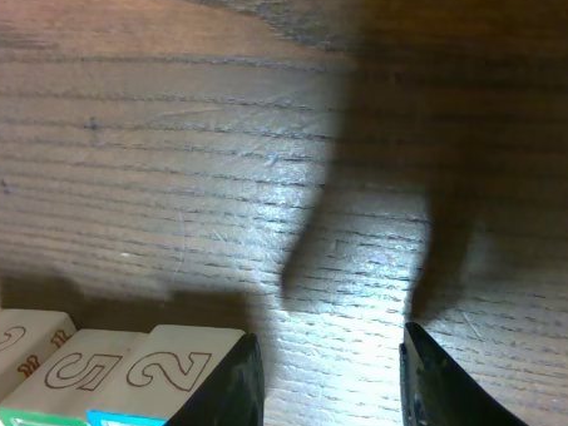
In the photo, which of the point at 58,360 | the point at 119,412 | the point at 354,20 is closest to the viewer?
the point at 354,20

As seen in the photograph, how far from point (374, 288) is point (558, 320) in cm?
4.2

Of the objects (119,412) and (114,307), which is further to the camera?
(114,307)

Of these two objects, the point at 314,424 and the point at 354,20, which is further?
the point at 314,424

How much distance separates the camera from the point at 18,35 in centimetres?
9.6

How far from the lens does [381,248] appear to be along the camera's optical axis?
91 millimetres

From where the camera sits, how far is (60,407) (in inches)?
4.20

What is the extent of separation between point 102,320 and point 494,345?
11.4cm

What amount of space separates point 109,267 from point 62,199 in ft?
0.07

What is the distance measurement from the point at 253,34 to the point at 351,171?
33 mm

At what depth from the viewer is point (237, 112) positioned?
0.288 ft

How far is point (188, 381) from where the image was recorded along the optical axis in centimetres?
10.2

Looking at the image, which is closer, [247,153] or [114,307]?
[247,153]

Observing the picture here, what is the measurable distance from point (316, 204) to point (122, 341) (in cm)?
7.8

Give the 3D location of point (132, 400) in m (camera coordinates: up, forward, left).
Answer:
(-0.045, 0.100, 0.036)

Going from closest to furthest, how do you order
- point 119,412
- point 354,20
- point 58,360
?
point 354,20, point 119,412, point 58,360

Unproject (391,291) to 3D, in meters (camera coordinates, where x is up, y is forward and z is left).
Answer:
(-0.019, 0.096, -0.026)

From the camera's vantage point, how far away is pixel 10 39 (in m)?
0.10

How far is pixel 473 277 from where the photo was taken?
8.8 centimetres

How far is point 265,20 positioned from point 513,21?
0.04m

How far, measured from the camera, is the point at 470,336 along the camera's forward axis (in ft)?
0.31

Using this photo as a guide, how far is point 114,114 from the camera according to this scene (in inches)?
3.83

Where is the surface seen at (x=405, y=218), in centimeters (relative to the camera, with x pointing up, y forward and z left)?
(-0.1, 8.7, -2.7)
